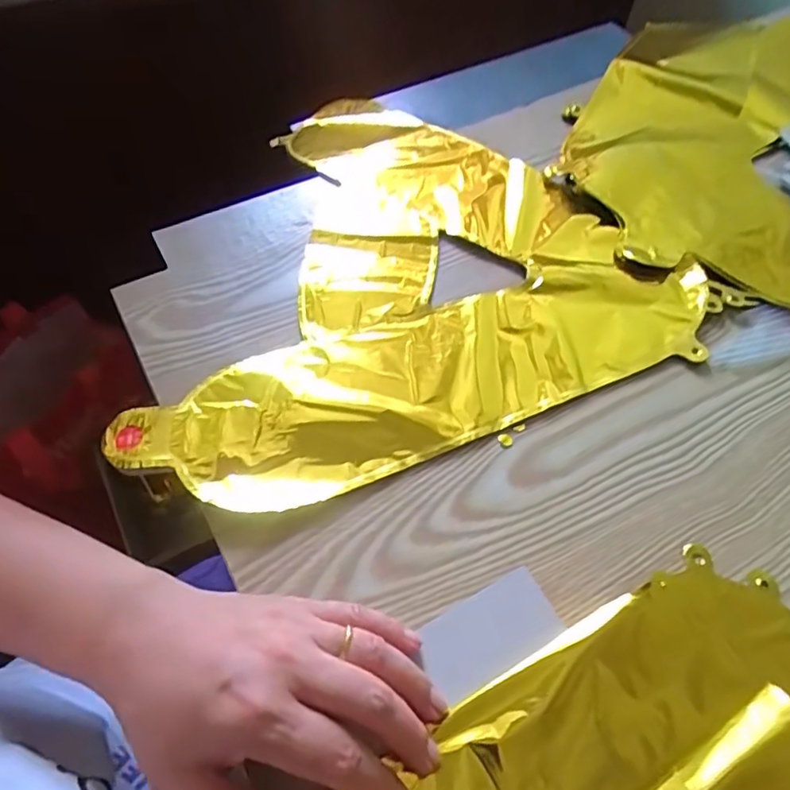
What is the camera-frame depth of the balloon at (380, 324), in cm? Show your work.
Edge pixels: (104, 453), (706, 279)
Real span across the view ≈ 44.4 cm
Apparent span = √((706 − 104)² + (453 − 279)²) = 627 px
Focal length ≈ 580 px
Depth = focal length × real span / apparent span = 580 × 44.4 / 627 = 41.1 cm
